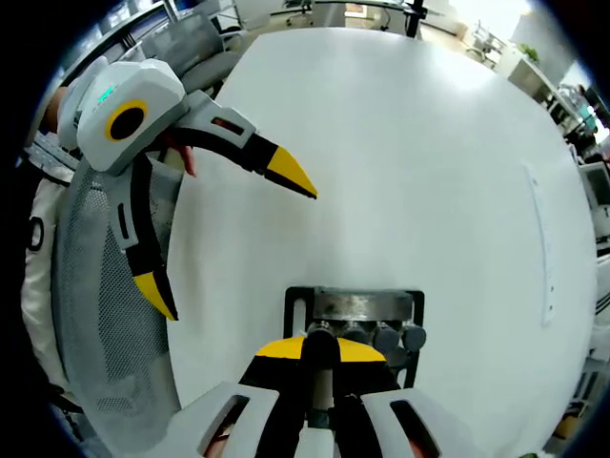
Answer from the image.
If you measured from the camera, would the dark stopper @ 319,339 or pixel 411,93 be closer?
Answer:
the dark stopper @ 319,339
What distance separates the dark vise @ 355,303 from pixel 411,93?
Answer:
13.2 inches
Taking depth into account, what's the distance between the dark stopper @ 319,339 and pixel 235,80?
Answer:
16.8 inches
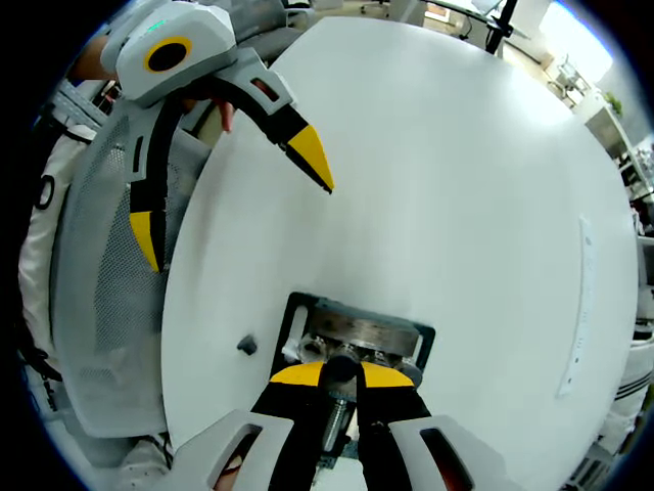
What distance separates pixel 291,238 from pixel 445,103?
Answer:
11.0 inches
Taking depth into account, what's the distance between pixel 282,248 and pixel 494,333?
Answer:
9.4 inches
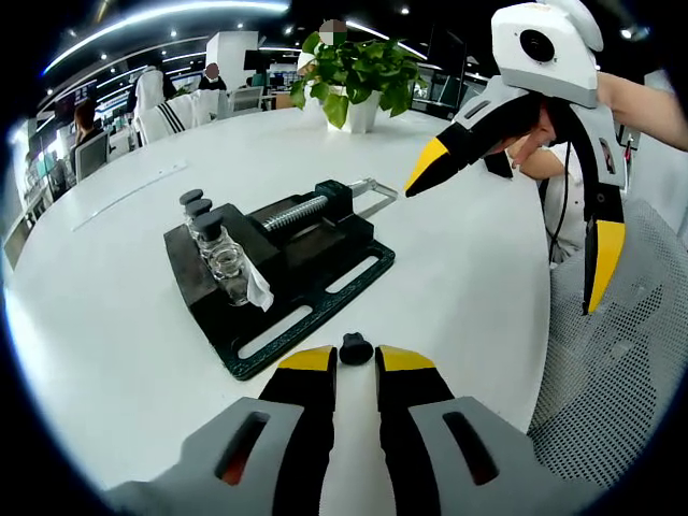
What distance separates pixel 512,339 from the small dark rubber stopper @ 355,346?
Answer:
4.9 inches
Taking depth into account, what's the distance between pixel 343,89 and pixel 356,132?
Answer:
5.1 inches
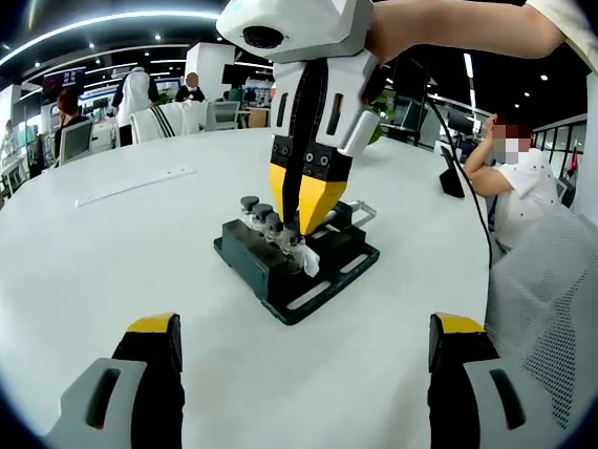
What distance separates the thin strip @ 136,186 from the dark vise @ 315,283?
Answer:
16.4 inches
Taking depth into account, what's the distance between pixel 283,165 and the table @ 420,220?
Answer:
12.4 inches
